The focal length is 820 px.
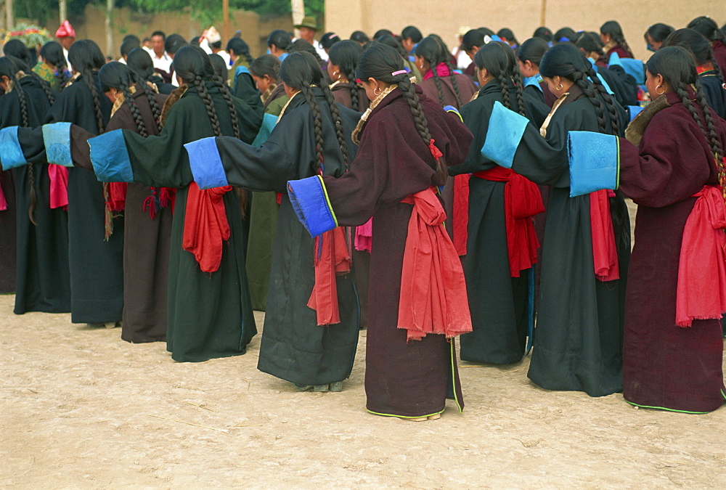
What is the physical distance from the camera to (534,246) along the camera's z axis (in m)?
5.33

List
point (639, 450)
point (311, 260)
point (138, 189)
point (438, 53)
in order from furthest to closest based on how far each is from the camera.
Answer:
point (438, 53) > point (138, 189) > point (311, 260) > point (639, 450)

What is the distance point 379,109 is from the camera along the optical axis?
4129 millimetres

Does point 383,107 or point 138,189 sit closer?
point 383,107

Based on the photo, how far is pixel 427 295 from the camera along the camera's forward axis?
4.04 m

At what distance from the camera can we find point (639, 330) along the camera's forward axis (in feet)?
14.3

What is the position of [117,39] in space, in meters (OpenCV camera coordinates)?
(-9.79, -8.21, 32.97)

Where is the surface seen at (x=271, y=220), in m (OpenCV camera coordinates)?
(-0.75, -0.20, 6.80)

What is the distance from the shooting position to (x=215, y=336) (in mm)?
5453

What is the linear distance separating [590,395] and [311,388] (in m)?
1.58

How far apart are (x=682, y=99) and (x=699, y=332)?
47.1 inches

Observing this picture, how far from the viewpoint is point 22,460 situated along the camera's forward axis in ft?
12.3

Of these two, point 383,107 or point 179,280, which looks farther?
point 179,280

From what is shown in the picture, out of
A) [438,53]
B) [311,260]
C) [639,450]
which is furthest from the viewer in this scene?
[438,53]

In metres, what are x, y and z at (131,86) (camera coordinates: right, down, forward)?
(-1.65, -1.13, 5.88)

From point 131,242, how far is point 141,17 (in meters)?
29.1

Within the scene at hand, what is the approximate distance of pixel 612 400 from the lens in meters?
4.51

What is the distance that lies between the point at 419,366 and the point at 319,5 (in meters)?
26.2

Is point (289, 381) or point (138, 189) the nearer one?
point (289, 381)

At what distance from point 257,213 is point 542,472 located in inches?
154

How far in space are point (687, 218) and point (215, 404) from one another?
268cm

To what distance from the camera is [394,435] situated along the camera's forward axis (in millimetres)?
3984

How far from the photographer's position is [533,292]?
5.44 metres
